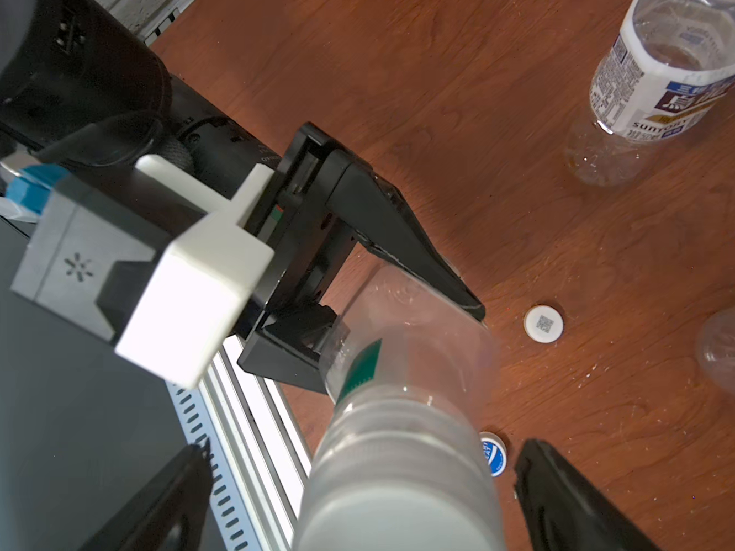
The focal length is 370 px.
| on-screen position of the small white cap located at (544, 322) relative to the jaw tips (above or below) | above |
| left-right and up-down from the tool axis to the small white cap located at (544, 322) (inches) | 6.0 to the right / 4.1 down |
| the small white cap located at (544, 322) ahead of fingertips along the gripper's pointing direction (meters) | 0.202 |
